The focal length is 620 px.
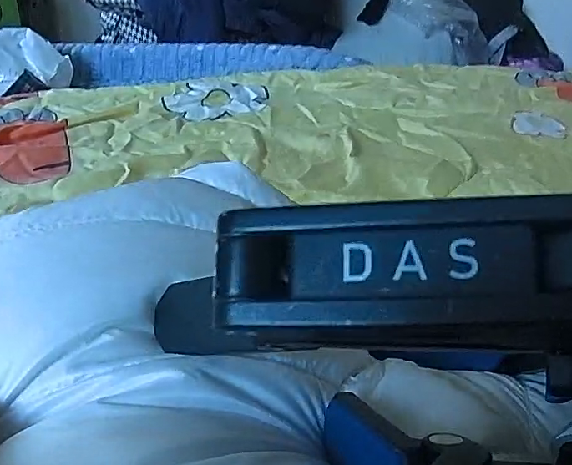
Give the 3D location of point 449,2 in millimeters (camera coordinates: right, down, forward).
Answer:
(448, -596, 1542)

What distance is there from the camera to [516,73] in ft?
2.11

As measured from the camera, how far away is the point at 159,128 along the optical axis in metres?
0.47

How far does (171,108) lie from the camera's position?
0.51 metres

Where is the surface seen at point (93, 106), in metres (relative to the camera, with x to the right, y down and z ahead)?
(-0.163, -0.110, 0.518)

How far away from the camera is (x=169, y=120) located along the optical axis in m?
0.49

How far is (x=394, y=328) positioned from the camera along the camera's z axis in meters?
0.08

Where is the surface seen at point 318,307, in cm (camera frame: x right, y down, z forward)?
(0.5, 1.0, 8.5)

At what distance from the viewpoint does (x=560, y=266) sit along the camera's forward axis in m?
0.08

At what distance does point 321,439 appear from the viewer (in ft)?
0.42

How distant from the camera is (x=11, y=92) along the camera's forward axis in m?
0.61

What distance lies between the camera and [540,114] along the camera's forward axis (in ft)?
1.73
